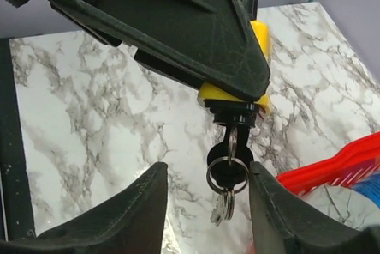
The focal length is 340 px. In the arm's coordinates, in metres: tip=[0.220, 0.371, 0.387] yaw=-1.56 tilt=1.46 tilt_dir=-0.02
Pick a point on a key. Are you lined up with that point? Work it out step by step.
Key: pixel (228, 205)
Where the gripper would land, going straight down: (207, 170)
Error right in the image: about 0.012 m
Error up in the image: about -0.011 m
Image right, in the arm's axes = (cos(yaw), sin(yaw)) = (cos(-1.56), sin(-1.56)) = (0.011, -1.000)
Image up, in the arm's axes = (-sin(yaw), cos(yaw)) = (1.000, 0.011)
Move = error right * image right + error up * image up = 0.012 * (0.011, -1.000) + (-0.011) * (1.000, 0.011) = (-0.011, -0.012) m
New position = tip + move = (0.220, 0.371) + (-0.011, -0.012) = (0.209, 0.359) m
Distance to move = sqrt((-0.011)^2 + (-0.012)^2) = 0.016 m
Lined up (within 0.02 m)? 0.016 < 0.02, so yes
